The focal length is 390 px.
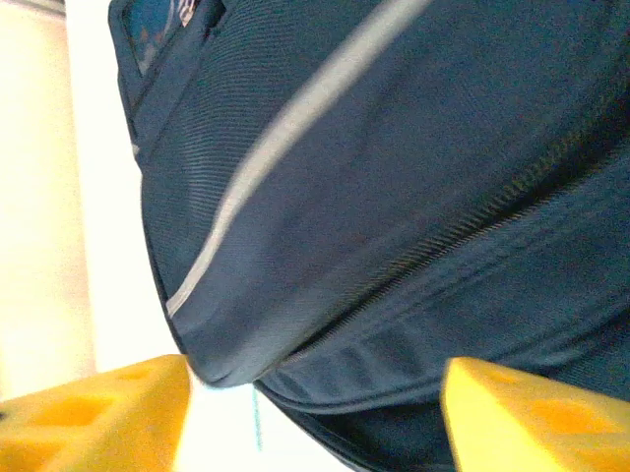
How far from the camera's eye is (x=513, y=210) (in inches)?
4.99

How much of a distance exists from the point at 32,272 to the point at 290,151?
25.95 inches

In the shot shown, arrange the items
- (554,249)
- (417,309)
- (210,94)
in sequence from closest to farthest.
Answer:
1. (554,249)
2. (417,309)
3. (210,94)

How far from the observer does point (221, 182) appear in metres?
0.196

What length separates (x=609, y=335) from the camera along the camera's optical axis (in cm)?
12.1

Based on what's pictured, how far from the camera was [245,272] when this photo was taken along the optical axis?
0.185m

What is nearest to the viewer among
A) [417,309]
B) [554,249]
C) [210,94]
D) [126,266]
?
[554,249]

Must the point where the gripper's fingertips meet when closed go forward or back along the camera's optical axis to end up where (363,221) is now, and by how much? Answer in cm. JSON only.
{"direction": "forward", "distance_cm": 5.4}

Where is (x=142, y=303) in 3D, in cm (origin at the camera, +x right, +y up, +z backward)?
(-22.4, -9.1, -50.8)

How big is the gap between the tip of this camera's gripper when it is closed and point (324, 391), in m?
0.105

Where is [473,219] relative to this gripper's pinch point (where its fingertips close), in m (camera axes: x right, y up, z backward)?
(0.053, 0.039, -0.036)

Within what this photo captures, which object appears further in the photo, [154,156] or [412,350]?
[154,156]

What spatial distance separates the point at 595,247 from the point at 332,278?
0.090m

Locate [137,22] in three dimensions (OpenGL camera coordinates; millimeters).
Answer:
(-139, 170, -304)

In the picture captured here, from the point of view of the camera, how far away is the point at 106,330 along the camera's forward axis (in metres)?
0.609

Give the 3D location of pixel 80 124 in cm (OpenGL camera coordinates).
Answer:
(-37.0, 17.6, -61.1)

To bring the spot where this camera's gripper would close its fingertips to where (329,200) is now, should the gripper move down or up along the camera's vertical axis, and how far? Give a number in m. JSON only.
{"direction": "up", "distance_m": 0.048}

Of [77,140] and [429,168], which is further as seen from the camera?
[77,140]

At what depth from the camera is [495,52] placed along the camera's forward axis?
11.7 cm

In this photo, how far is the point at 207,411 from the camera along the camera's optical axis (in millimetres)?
416

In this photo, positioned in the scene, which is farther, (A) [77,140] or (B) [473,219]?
(A) [77,140]

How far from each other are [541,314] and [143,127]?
0.260 m

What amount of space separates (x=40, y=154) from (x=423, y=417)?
72.1 centimetres

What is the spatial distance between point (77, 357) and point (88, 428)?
75.3 cm

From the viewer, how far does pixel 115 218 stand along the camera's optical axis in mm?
545

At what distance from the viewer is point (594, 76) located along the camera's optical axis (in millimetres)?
102

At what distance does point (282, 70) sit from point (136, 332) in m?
0.471
